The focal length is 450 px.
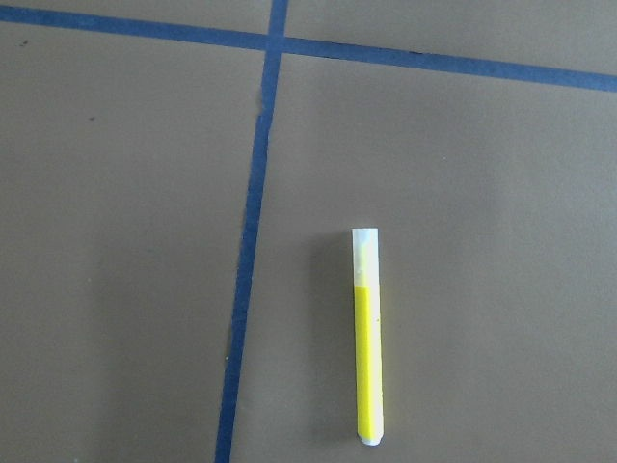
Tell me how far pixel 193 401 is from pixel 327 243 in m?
0.134

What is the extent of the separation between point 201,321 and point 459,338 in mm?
166

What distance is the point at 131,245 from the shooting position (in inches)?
11.33

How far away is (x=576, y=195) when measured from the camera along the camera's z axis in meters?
0.284

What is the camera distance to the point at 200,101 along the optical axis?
286 millimetres

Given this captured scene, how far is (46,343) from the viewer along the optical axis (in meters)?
0.289

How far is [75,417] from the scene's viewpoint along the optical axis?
0.950 feet

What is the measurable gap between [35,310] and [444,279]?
26.6 centimetres

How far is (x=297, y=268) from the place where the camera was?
28.7 centimetres

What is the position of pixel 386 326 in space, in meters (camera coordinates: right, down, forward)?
(0.049, 0.062, 0.286)

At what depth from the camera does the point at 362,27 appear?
0.932ft

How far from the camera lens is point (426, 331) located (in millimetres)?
286

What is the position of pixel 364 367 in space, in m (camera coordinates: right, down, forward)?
(0.035, 0.087, 0.280)

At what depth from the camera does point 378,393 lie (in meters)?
0.280

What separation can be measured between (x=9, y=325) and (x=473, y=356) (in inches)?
11.88

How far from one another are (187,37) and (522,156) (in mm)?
227

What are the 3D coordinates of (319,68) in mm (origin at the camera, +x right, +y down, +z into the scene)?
(6, -103, 285)

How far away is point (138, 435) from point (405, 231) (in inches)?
8.56
